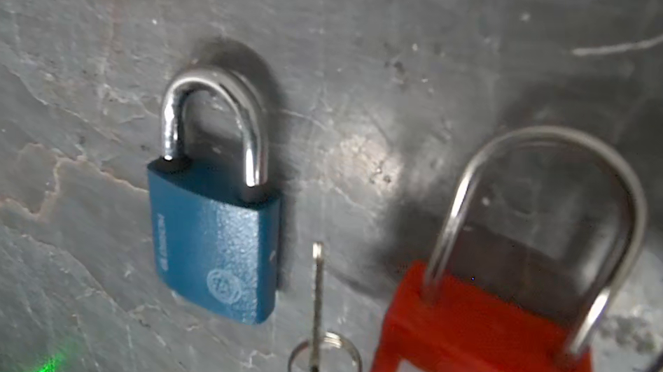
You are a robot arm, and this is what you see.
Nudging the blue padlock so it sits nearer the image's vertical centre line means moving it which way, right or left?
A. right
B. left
A
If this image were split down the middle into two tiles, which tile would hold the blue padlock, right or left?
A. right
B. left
B
